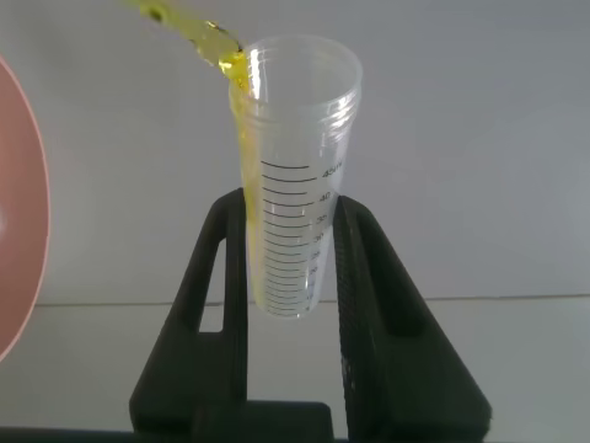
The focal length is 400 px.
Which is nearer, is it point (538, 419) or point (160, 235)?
point (160, 235)

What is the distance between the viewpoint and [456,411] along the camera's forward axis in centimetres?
6.7

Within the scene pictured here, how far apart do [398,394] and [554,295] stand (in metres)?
0.514

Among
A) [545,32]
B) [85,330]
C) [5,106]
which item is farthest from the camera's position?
[85,330]

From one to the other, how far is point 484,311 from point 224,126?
361 mm

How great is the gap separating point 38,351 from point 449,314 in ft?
1.467

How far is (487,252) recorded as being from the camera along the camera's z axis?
0.434 metres

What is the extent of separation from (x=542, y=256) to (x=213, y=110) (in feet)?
1.245

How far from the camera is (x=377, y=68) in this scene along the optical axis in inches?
12.03

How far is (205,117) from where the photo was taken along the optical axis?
297mm

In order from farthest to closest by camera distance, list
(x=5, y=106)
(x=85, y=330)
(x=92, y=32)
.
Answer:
(x=85, y=330) > (x=92, y=32) > (x=5, y=106)

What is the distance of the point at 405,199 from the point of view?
14.83 inches

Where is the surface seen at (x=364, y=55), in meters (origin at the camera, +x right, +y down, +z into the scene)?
(0.050, -0.121, 0.298)

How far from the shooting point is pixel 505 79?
331 millimetres

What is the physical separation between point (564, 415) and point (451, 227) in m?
0.211

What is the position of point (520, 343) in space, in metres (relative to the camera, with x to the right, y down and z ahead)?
(0.241, 0.132, 0.451)

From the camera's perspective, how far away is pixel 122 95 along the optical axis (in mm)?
276

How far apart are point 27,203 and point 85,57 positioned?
10.9 centimetres

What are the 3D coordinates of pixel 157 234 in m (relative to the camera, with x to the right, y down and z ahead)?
(-0.121, 0.011, 0.342)

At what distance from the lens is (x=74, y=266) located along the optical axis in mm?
342

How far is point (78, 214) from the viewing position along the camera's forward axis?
317 mm

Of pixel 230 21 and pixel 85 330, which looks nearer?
pixel 230 21
